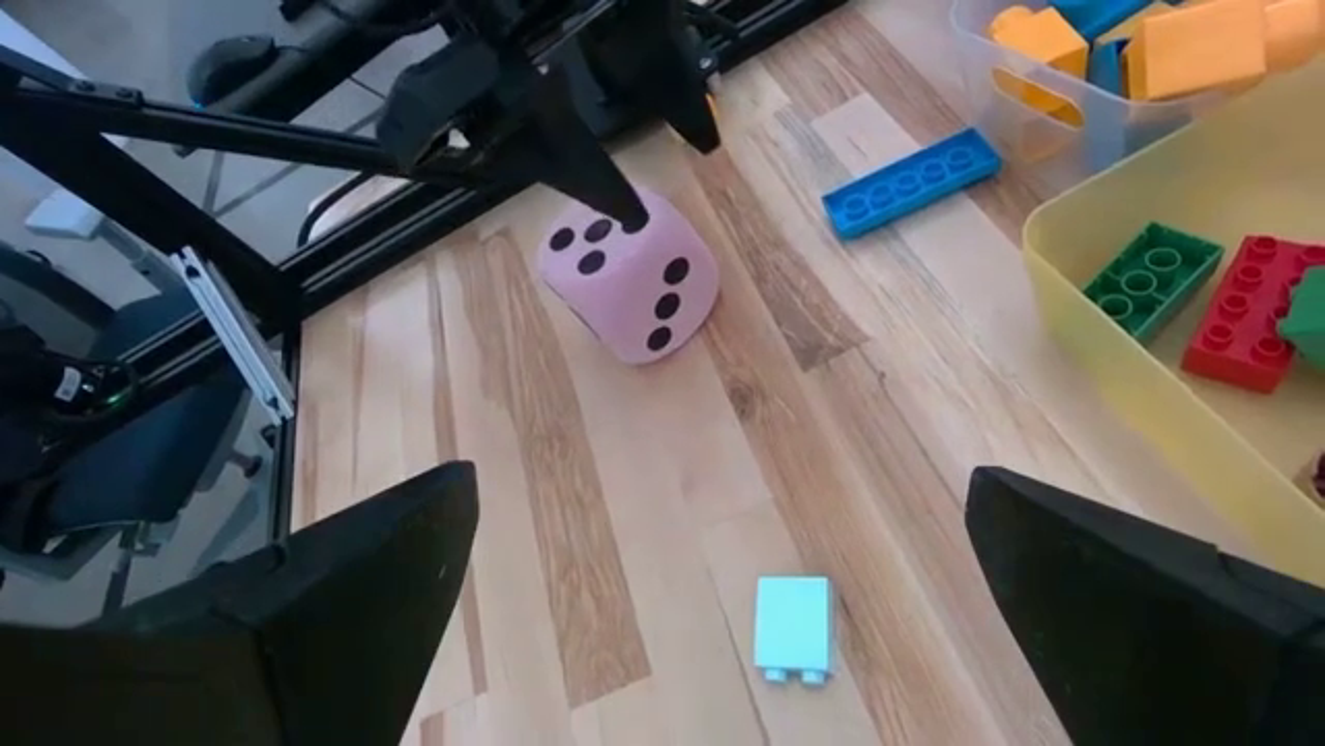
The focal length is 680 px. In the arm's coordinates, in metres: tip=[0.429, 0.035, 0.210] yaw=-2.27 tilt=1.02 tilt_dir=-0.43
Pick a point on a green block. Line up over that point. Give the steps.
Green block: pixel (1147, 282)
Where the gripper would land: (902, 702)
Offset right in the image ≈ 0.140 m
Offset up in the image ≈ 0.162 m
Image right, in the arm's axes = (cos(yaw), sin(yaw)) = (cos(-2.27), sin(-2.27)) = (-0.644, -0.765)
Image up, in the arm's axes = (-sin(yaw), cos(yaw)) = (0.765, -0.644)
Move = offset right × image right + offset up × image up = 0.140 × (-0.644, -0.765) + 0.162 × (0.765, -0.644) = (0.034, -0.211) m
Goal = tip + move = (0.429, 0.035) + (0.034, -0.211) = (0.463, -0.176) m
Distance to move = √(0.034² + (-0.211)²) = 0.214 m
Lined up to begin with (within 0.02 m)? 0.214 ≥ 0.02, so no
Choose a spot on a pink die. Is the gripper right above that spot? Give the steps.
Pink die: pixel (632, 280)
Where the gripper would land: (902, 702)
Offset right in the image ≈ -0.095 m
Offset up in the image ≈ 0.203 m
Image right, in the arm's axes = (cos(yaw), sin(yaw)) = (cos(-2.27), sin(-2.27)) = (-0.644, -0.765)
Image up, in the arm's axes = (-sin(yaw), cos(yaw)) = (0.765, -0.644)
Move = offset right × image right + offset up × image up = -0.095 × (-0.644, -0.765) + 0.203 × (0.765, -0.644) = (0.216, -0.058) m
Goal = tip + move = (0.429, 0.035) + (0.216, -0.058) = (0.645, -0.023) m
Distance to move = √(0.216² + (-0.058)²) = 0.224 m
Lined up (within 0.02 m)? 0.224 ≥ 0.02, so no
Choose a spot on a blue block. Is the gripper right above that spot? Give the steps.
Blue block: pixel (914, 183)
Where the gripper would land: (902, 702)
Offset right in the image ≈ 0.059 m
Offset up in the image ≈ 0.270 m
Image right, in the arm's axes = (cos(yaw), sin(yaw)) = (cos(-2.27), sin(-2.27)) = (-0.644, -0.765)
Image up, in the arm's axes = (-sin(yaw), cos(yaw)) = (0.765, -0.644)
Move = offset right × image right + offset up × image up = 0.059 × (-0.644, -0.765) + 0.270 × (0.765, -0.644) = (0.169, -0.219) m
Goal = tip + move = (0.429, 0.035) + (0.169, -0.219) = (0.598, -0.184) m
Distance to move = √(0.169² + (-0.219)²) = 0.277 m
Lined up (within 0.02 m)? 0.277 ≥ 0.02, so no
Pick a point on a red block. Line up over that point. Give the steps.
Red block: pixel (1239, 353)
Where the gripper would land: (902, 702)
Offset right in the image ≈ 0.158 m
Offset up in the image ≈ 0.118 m
Image right, in the arm's axes = (cos(yaw), sin(yaw)) = (cos(-2.27), sin(-2.27)) = (-0.644, -0.765)
Image up, in the arm's axes = (-sin(yaw), cos(yaw)) = (0.765, -0.644)
Move = offset right × image right + offset up × image up = 0.158 × (-0.644, -0.765) + 0.118 × (0.765, -0.644) = (-0.011, -0.197) m
Goal = tip + move = (0.429, 0.035) + (-0.011, -0.197) = (0.418, -0.162) m
Distance to move = √((-0.011)² + (-0.197)²) = 0.197 m
Lined up to begin with (within 0.02 m)? 0.197 ≥ 0.02, so no
